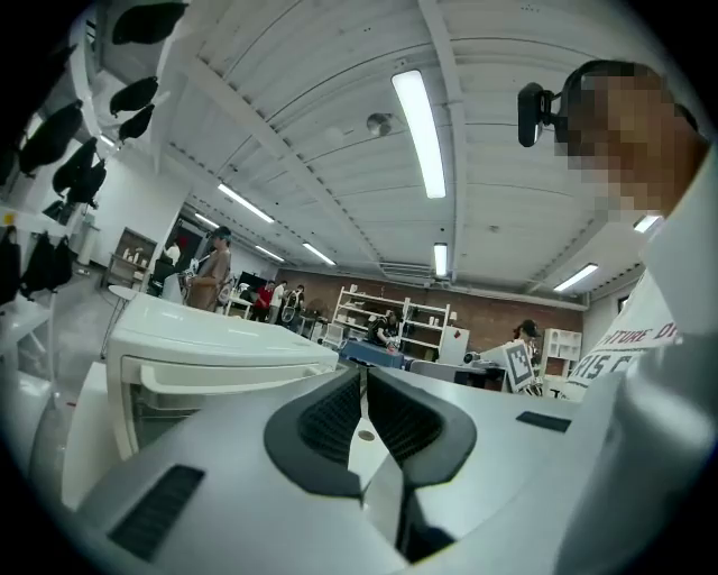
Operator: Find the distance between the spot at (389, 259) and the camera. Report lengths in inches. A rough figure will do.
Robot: Close to 176 inches.
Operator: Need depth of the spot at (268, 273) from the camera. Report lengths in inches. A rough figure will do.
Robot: It's roughly 223 inches from the lens.
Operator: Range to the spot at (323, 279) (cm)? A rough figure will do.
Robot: Somewhere near 511 centimetres.
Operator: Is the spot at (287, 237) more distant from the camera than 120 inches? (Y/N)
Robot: Y
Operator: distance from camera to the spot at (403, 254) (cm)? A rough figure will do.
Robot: I'd say 398 centimetres.
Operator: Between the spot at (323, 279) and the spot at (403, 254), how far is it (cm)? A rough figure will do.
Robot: Just about 250 centimetres.
